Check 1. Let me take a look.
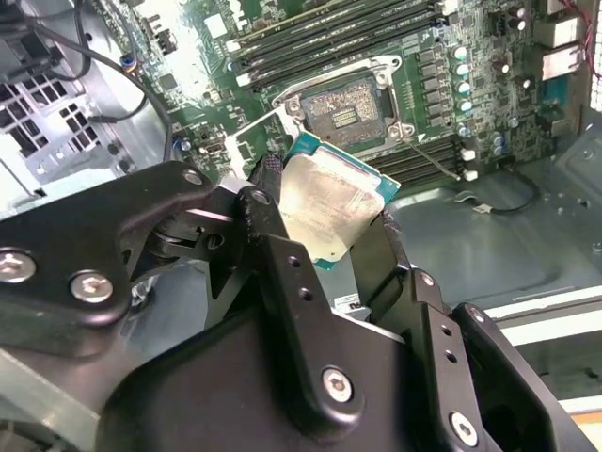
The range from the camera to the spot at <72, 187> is 251 millimeters.
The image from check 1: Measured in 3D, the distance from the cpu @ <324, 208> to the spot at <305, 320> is 80 millimeters.
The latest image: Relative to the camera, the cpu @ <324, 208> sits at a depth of 147 millimeters.
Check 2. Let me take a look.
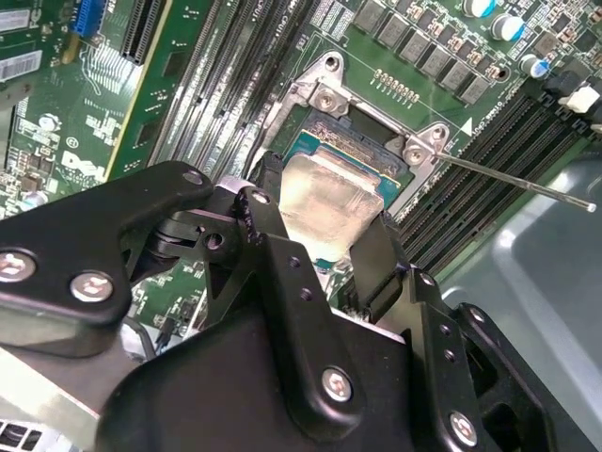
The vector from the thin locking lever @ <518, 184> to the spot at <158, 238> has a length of 112 millimeters.
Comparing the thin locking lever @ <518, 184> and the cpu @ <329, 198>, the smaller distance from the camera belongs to the thin locking lever.
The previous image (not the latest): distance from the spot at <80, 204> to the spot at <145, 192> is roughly 16 millimeters
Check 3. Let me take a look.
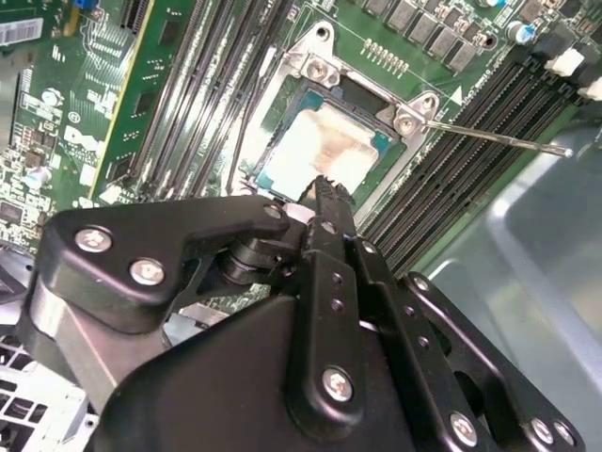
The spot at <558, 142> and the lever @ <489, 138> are 73 millimeters apart.
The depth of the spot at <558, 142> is 176 millimeters.
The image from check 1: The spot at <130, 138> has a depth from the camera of 330 millimeters.
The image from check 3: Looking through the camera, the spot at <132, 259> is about 69 millimeters away.
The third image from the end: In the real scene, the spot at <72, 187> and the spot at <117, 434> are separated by 245 millimeters, point to point.
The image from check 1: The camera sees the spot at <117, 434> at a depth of 49 millimeters.
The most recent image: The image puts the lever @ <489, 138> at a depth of 131 millimeters.
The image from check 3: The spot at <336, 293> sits 86 millimeters from the camera.
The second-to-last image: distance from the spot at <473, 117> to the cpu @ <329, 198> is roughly 74 millimeters
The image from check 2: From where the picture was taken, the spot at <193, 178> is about 104 millimeters away.
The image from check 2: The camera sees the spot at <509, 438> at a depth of 86 millimeters.
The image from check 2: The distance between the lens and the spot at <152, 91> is 131 millimeters.
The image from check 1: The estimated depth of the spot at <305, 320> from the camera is 71 millimeters.
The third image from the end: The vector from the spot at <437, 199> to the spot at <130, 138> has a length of 280 millimeters.
